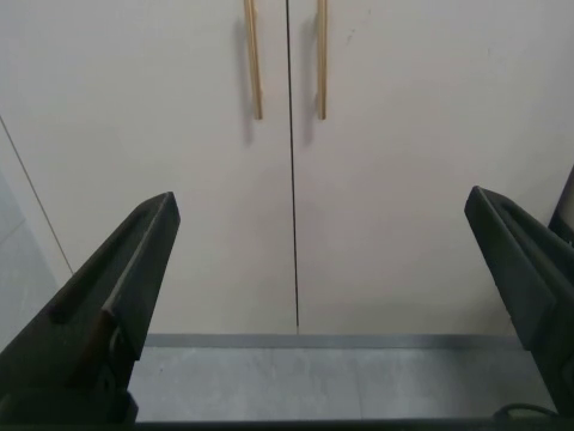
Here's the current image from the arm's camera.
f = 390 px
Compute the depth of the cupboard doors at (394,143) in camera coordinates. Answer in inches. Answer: 21.4
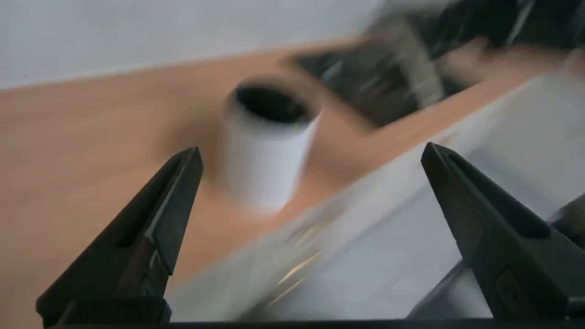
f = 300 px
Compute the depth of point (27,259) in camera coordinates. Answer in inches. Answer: 16.4
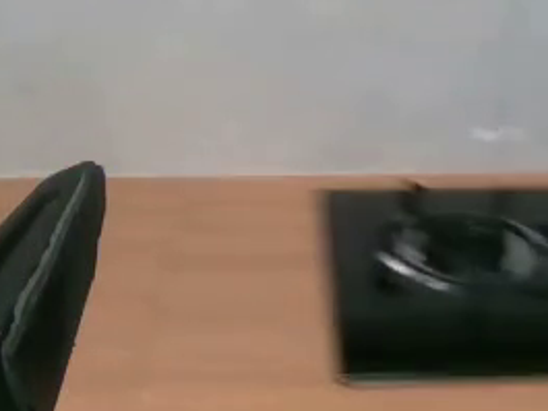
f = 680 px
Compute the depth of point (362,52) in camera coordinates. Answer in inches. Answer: 39.2
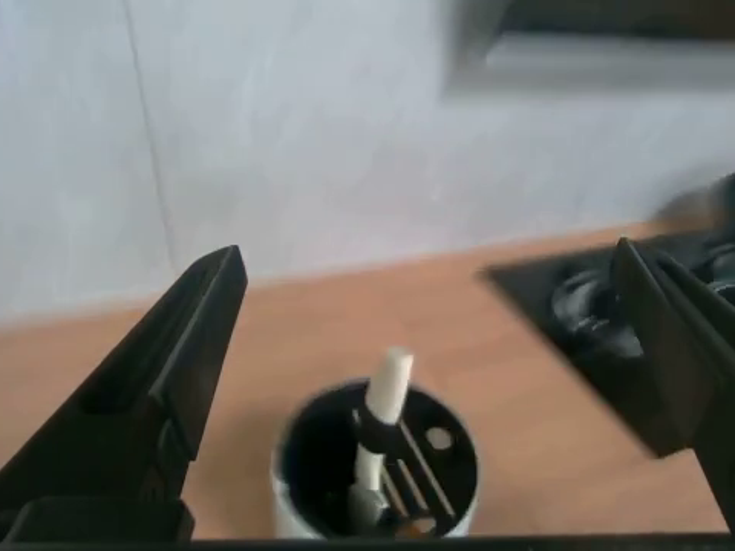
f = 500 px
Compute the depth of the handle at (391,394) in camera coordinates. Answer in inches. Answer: 10.7
